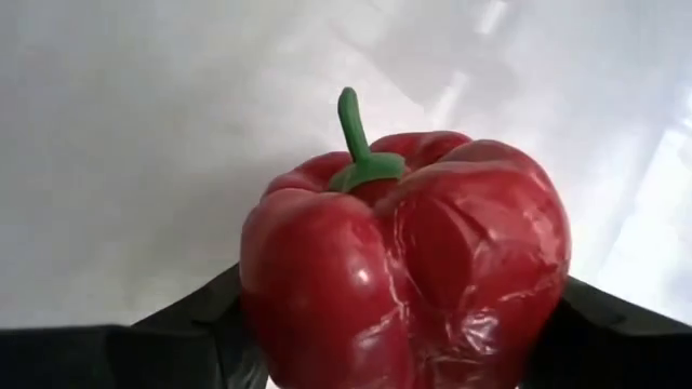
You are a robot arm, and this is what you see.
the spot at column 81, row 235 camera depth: 0.122 m
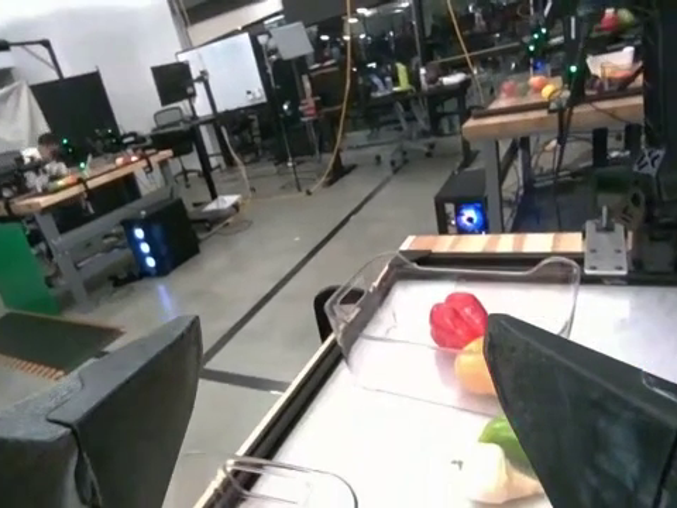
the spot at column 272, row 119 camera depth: 4.850 m
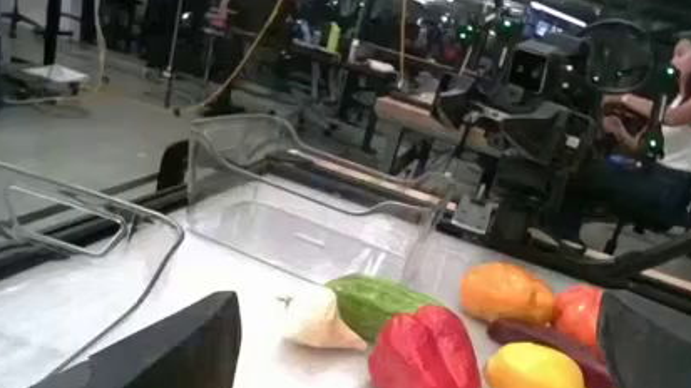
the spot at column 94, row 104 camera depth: 4.027 m
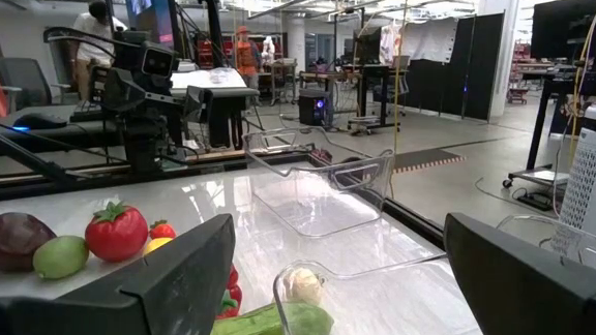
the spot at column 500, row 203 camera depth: 2.461 m
